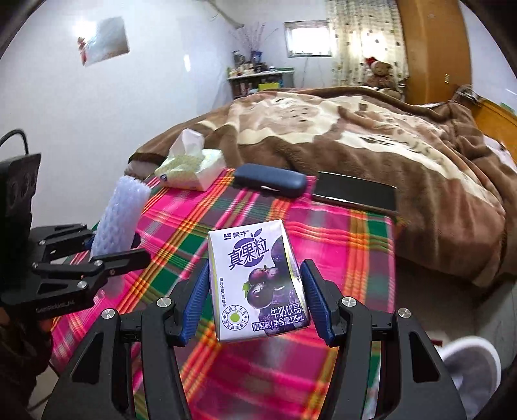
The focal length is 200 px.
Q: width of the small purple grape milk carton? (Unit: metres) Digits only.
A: 0.051
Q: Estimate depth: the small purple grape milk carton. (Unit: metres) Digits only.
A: 0.109
